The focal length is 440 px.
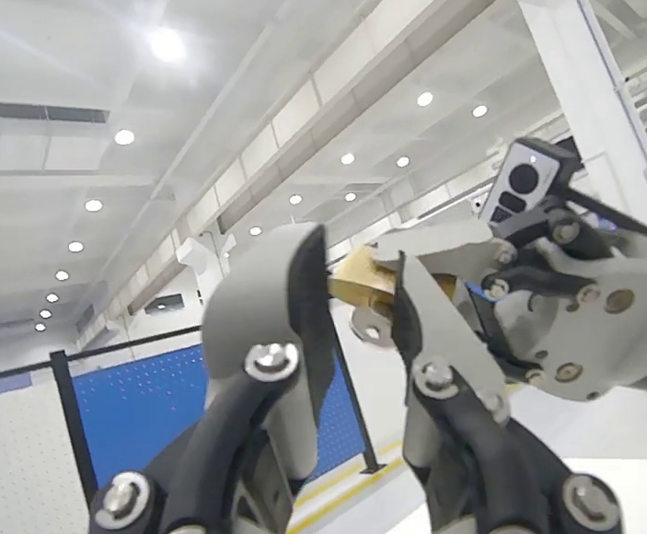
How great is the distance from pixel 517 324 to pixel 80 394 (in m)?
2.17

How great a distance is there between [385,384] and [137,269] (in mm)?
11775

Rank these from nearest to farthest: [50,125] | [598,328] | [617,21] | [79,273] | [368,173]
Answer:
[598,328], [617,21], [50,125], [368,173], [79,273]

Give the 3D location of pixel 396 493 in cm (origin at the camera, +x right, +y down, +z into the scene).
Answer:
(36.5, 115.0, 218.0)

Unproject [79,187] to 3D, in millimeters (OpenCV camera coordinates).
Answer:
(-5208, -1704, 9855)

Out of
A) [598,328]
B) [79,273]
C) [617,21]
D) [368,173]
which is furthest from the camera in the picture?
[79,273]

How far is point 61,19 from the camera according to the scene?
21.176ft

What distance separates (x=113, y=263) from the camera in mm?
13382

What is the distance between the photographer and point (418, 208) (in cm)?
912.9

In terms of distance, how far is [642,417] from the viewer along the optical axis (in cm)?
204.4

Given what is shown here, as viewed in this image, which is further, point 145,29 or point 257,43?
point 257,43

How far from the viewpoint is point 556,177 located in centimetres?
22.6

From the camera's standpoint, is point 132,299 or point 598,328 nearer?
point 598,328

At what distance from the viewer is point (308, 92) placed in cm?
884.3

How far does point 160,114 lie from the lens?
29.790ft

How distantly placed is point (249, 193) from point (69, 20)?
17.019 feet

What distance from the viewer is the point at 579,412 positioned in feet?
7.81

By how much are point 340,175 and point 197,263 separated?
174.75 inches

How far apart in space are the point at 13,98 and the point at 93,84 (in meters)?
1.23

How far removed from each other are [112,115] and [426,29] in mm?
5937

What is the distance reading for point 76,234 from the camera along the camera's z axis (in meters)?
11.31

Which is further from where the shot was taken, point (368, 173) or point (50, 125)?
point (368, 173)

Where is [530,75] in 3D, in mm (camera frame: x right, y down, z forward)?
(3632, -3389, 7367)
